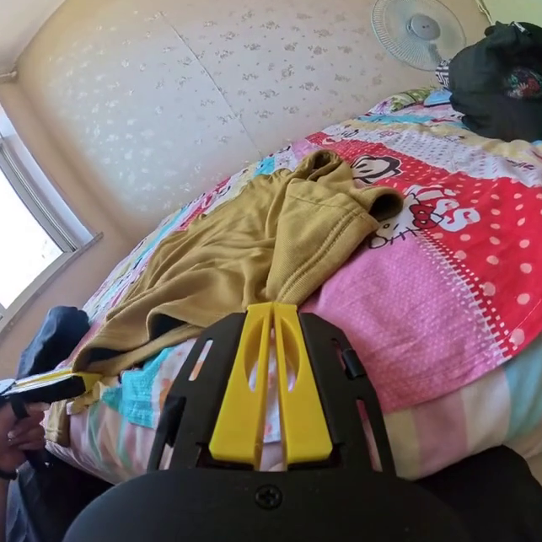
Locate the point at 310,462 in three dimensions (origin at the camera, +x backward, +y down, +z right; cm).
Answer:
(-5.0, 5.1, 1.1)

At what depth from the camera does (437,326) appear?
0.353 feet

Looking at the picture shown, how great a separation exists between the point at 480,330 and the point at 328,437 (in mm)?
102

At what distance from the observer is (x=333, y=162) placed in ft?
1.40

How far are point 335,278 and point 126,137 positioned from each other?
6.355 feet

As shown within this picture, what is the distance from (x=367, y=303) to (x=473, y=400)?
8.6 cm

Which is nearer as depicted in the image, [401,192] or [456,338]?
[456,338]

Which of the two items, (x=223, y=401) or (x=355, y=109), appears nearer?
(x=223, y=401)

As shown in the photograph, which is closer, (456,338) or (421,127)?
(456,338)

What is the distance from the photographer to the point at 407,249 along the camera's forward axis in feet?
0.53

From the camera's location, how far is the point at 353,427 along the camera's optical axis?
57mm

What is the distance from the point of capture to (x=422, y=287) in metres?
0.13

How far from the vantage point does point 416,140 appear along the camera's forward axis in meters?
0.44

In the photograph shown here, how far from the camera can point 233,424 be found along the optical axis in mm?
59

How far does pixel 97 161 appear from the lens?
1.50m

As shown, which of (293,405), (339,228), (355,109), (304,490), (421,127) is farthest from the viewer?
(355,109)

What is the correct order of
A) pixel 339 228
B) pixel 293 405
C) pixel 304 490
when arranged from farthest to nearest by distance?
1. pixel 339 228
2. pixel 293 405
3. pixel 304 490

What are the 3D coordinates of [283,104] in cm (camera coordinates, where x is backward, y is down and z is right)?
(-132.3, -105.3, 8.0)

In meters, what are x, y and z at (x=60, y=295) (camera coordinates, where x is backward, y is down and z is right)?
(-1.131, 0.090, -1.317)

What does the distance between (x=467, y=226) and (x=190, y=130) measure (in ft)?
5.62

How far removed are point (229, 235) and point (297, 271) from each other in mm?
242

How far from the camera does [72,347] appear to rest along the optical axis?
0.49 meters

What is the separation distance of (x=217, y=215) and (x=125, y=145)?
1469 millimetres
